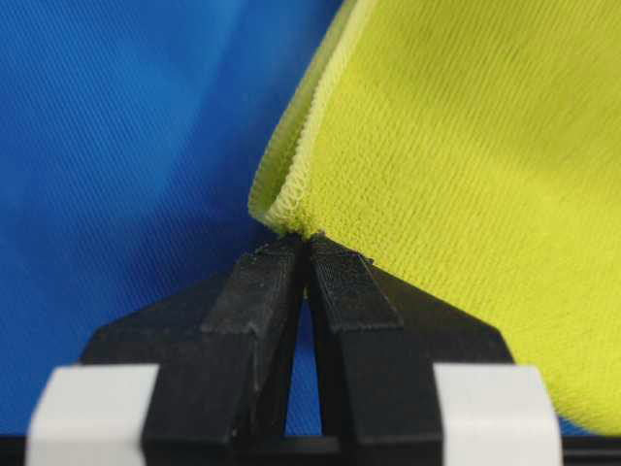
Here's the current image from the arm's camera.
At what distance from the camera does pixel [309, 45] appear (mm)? Roughly 180 mm.
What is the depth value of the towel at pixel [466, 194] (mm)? 171 mm from the camera.
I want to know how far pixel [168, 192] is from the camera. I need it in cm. 16.5 cm from the camera.
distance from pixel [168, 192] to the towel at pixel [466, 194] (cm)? 8.2 cm or so.
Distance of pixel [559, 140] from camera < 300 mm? Yes.
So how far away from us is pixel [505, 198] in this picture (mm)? 173 mm.
